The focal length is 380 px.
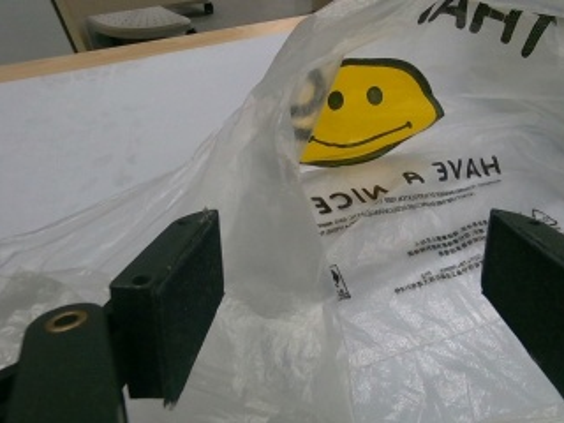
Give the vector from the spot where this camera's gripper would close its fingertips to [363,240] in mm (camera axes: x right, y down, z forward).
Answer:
(30, 10, 114)

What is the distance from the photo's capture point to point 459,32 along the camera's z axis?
21.4 centimetres

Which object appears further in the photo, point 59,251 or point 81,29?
point 81,29

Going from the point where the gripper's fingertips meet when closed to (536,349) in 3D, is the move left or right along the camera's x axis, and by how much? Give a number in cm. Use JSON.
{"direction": "right", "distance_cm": 3.7}

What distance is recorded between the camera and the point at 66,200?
25.9 cm

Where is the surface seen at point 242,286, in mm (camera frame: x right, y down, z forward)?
(-20, 39, 202)

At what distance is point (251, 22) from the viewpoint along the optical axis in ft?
6.340

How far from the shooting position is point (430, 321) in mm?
189

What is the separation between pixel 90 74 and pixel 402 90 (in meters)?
0.293

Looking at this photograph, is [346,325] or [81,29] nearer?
[346,325]

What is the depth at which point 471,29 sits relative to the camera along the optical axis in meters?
0.210

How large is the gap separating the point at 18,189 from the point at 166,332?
25.4 centimetres

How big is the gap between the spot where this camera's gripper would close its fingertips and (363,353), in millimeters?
94

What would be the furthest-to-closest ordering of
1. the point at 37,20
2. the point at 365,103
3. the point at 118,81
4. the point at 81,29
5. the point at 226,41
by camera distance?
the point at 81,29, the point at 37,20, the point at 226,41, the point at 118,81, the point at 365,103

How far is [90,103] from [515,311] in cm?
35.5

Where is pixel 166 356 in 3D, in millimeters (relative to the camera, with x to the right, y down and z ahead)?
(-20, 26, 70)

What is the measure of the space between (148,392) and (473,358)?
16.0 cm

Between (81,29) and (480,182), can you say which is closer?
(480,182)

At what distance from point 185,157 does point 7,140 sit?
0.139 meters

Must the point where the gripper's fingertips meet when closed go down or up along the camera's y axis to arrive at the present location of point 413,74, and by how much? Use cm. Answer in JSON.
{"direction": "up", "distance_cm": 9.7}

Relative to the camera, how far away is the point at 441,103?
25.6cm

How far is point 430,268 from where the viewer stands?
0.211 m

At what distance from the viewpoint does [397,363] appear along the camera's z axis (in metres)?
0.177

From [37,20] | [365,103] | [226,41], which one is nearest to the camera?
[365,103]

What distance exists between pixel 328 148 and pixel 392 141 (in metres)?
0.046

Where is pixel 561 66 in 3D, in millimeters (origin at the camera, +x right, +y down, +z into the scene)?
(152, -79, 194)

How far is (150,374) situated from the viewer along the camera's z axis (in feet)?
0.230
